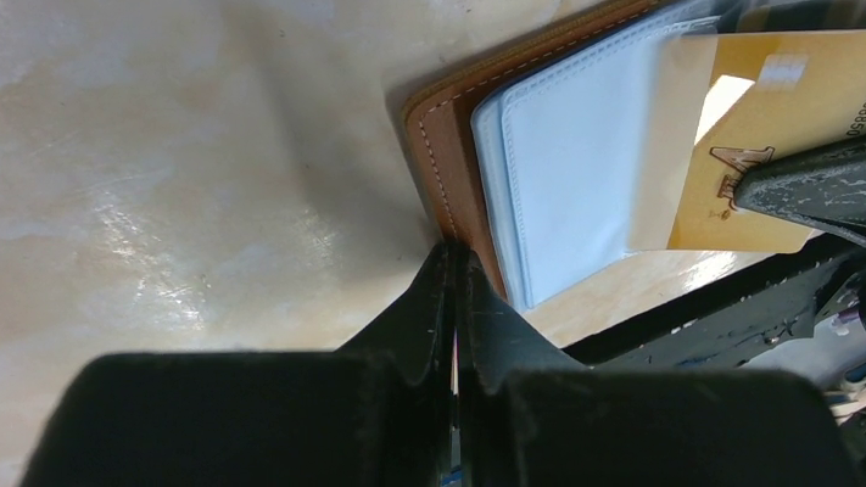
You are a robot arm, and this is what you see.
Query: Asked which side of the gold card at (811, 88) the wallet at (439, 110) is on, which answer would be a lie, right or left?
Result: Right.
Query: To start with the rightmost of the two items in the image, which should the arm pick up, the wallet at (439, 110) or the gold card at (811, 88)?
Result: The gold card.
